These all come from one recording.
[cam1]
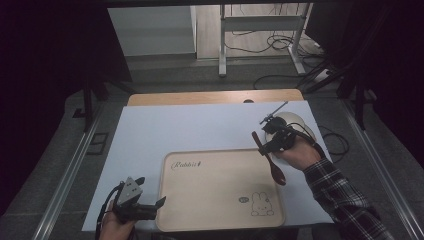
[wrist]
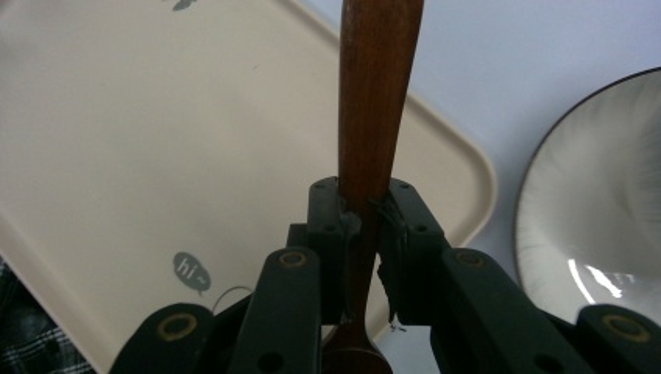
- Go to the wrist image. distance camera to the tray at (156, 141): 9 in
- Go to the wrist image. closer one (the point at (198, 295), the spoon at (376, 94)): the spoon at (376, 94)
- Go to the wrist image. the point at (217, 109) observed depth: 9 in
